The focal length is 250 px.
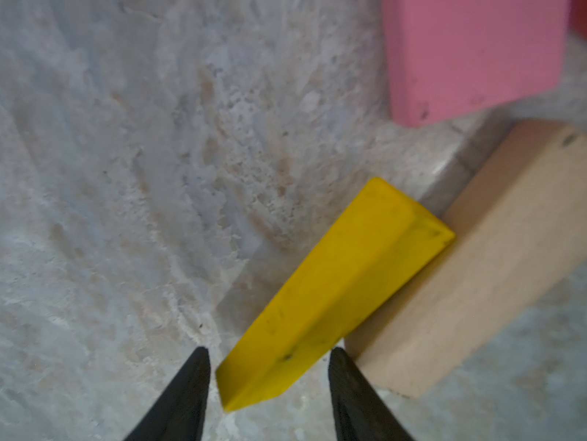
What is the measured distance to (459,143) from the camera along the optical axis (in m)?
0.08

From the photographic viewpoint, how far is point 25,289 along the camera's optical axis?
0.12 metres

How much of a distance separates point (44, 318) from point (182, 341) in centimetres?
7.9

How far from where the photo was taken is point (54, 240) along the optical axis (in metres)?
0.10

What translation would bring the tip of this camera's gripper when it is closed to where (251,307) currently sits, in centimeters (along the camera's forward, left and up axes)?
(1.3, 1.1, 1.5)

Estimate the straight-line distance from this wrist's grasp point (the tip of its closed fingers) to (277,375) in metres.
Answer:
0.009

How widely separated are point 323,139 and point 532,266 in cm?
6.9

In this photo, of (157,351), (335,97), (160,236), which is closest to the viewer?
(335,97)

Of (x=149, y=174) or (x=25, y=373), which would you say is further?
(x=25, y=373)

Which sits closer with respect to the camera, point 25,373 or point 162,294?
point 162,294

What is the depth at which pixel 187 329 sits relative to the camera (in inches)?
4.59

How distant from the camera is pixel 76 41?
0.239ft

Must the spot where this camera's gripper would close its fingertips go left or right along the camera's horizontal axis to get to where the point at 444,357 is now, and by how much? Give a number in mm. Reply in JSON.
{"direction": "right", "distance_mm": 60}

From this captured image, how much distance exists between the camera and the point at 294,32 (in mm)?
69

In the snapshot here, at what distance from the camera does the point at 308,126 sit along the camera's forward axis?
0.257 ft

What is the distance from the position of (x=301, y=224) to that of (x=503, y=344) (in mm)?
91

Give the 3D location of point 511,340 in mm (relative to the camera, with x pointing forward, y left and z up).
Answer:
(103, -84, -43)

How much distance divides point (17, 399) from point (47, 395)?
30mm

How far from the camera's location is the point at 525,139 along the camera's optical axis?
67mm

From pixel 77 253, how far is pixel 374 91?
0.14 m

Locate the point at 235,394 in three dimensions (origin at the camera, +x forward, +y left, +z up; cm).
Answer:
(8.7, 2.1, -5.8)

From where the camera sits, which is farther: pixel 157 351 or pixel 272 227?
pixel 157 351

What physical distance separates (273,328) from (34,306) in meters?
0.14

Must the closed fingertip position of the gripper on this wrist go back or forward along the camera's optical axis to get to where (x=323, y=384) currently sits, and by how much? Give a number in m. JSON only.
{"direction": "forward", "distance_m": 0.028}

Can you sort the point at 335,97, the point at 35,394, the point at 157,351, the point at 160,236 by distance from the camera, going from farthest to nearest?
1. the point at 35,394
2. the point at 157,351
3. the point at 160,236
4. the point at 335,97

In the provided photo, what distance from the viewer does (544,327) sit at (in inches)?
3.92

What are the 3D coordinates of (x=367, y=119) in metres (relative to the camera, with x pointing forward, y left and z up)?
(0.077, -0.022, 0.028)
